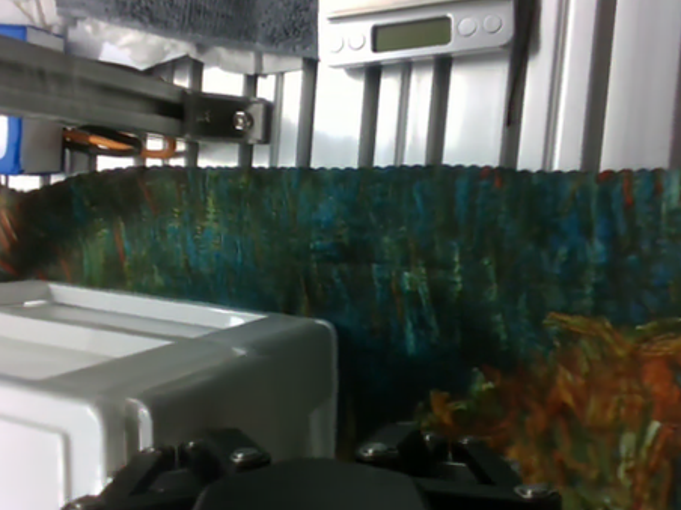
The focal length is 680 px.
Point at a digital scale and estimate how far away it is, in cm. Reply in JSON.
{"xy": [386, 21], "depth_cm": 36.3}
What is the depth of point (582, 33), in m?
0.342
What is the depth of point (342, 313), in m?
0.397
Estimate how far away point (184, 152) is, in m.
0.436
